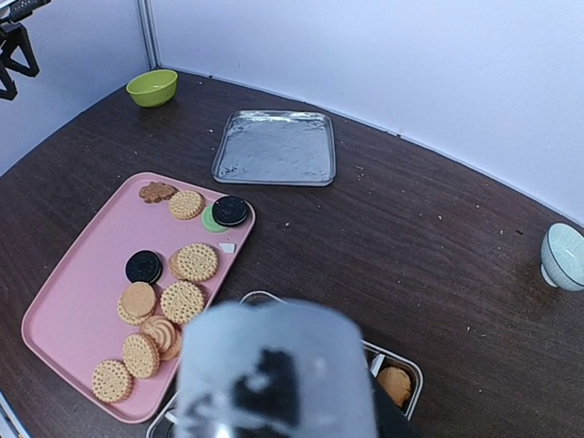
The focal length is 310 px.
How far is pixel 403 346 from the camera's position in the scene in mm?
303

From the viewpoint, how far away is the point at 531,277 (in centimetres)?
36.0

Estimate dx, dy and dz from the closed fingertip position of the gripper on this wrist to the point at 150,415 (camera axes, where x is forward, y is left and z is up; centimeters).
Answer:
(14.1, 14.3, -13.7)

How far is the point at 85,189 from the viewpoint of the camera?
42.7 centimetres

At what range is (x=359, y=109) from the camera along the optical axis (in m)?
0.586

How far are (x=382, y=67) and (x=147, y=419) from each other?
61.7cm

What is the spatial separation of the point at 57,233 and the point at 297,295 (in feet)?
1.200

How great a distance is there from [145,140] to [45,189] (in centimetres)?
21.2

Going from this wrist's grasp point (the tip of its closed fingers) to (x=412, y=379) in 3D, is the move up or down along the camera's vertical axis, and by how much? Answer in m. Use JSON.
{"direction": "down", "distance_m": 0.094}

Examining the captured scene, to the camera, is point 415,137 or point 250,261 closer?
point 250,261

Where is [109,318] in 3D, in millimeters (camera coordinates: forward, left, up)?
(297, 214, -117)

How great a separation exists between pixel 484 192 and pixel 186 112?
58.1 centimetres

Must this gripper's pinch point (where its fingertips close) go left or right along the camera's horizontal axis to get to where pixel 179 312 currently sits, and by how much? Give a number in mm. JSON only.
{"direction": "left", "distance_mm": 123}

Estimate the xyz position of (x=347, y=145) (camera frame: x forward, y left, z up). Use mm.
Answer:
(519, -87, 123)

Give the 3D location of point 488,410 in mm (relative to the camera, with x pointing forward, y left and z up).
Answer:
(249, -212, -213)

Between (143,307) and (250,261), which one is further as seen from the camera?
(250,261)

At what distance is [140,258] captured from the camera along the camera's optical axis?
34.0cm

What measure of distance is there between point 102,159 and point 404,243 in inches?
20.36

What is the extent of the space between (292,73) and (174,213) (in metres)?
0.397

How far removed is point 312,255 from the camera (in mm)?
375

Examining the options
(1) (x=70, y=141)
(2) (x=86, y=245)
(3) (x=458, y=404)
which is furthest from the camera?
(1) (x=70, y=141)

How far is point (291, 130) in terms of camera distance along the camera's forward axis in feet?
1.756

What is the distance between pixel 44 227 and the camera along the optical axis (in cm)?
37.2

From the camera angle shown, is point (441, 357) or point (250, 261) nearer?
point (441, 357)

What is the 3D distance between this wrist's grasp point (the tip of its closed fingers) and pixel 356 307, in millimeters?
253

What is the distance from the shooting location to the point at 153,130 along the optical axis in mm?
532

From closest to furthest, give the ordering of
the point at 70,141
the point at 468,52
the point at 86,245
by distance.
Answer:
the point at 86,245, the point at 468,52, the point at 70,141
